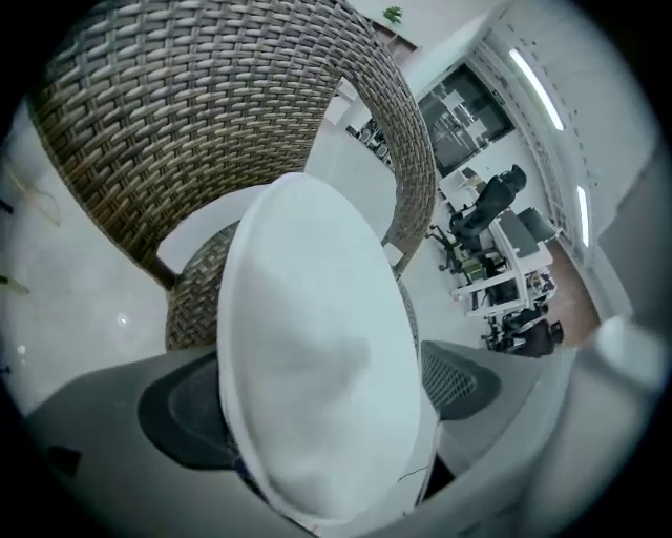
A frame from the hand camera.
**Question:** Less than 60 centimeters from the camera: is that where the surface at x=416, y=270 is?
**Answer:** nope

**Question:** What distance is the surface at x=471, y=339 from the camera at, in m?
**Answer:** 1.332 meters

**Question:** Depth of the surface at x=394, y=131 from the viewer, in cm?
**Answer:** 17.7 centimeters

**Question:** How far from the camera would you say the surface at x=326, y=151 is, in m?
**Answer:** 1.036 meters

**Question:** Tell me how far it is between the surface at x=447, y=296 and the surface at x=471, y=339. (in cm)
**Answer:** 72.4 centimeters

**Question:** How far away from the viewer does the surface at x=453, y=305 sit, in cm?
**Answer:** 128.2 centimeters

